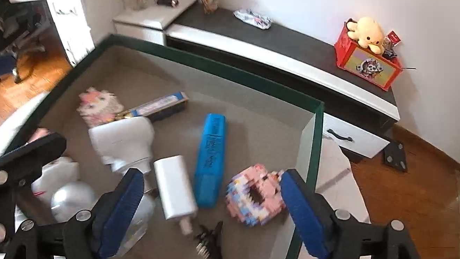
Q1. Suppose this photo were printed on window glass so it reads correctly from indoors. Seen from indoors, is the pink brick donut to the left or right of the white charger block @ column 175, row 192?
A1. right

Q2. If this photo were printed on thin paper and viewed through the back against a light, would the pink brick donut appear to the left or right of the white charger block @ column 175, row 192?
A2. left

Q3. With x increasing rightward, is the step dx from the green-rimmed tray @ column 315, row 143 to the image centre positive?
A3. no

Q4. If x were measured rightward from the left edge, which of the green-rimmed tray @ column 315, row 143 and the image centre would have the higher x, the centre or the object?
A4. the object

